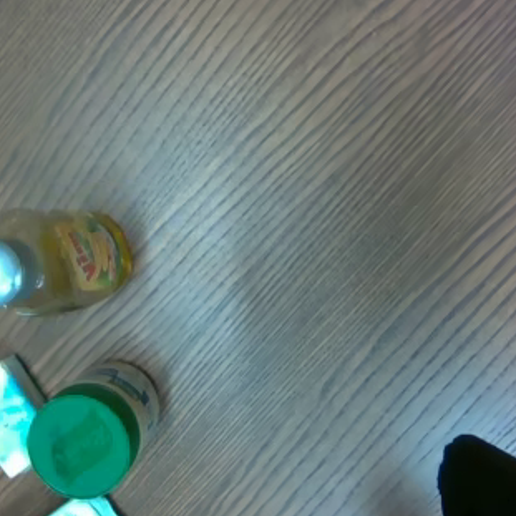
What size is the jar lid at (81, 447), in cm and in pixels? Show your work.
True span ≈ 6.4 cm
Opposite edges: (42, 408), (117, 484)
Apparent span = √((117 − 42)² + (484 − 408)²) = 107 px
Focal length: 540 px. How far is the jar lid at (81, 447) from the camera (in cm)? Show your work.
Depth = focal length × true span / apparent span = 540 × 6.4 / 107 = 32.3 cm
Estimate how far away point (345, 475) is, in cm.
38.2
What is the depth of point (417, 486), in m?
0.37
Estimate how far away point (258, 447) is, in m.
0.39
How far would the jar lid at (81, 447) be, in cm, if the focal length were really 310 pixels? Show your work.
Depth = focal length × true span / apparent span = 310 × 6.4 / 107 = 18.5 cm
